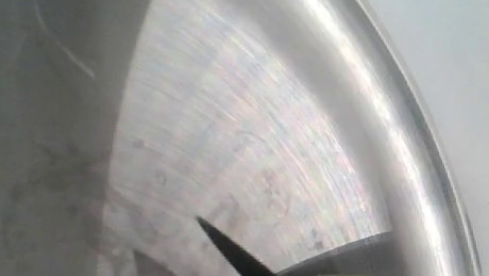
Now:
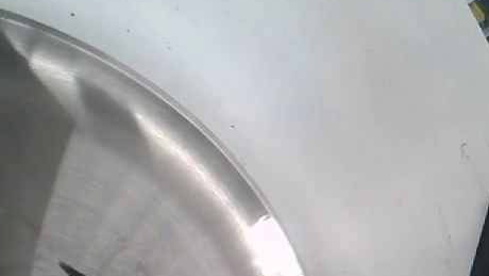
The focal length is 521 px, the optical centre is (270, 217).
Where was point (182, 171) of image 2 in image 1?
[314, 46]
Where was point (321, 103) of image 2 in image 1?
out of view
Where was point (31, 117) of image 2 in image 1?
out of view
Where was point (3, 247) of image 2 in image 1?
[92, 125]
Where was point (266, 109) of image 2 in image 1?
out of view
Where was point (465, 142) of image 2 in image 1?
out of view
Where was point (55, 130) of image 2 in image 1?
out of view
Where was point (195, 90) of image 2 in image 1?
out of view
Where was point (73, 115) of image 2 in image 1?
out of view
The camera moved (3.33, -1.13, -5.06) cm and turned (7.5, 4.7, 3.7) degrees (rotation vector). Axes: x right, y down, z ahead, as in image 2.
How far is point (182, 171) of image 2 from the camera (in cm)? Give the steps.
Same point in image 1: (314, 46)
Lens distortion: small
Without the rotation = (314, 46) rotated by (-7.5, -4.7, -3.7) degrees = (262, 118)
Parallax in x = 262 - 182 = 80 px
Pixels from centre = 262 - 270 = -8 px
Depth = (focal length * move right - pixels from centre * move ahead) / parallax = (521 * 3.33 - (-8) * (-5.06)) / 80 = (1734.93 - 40.48) / 80 = 1694.45 / 80 = 21.2 cm
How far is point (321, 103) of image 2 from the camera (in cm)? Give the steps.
Same point in image 1: out of view, so can't triangulate
Depth by eye: about 30.7 cm
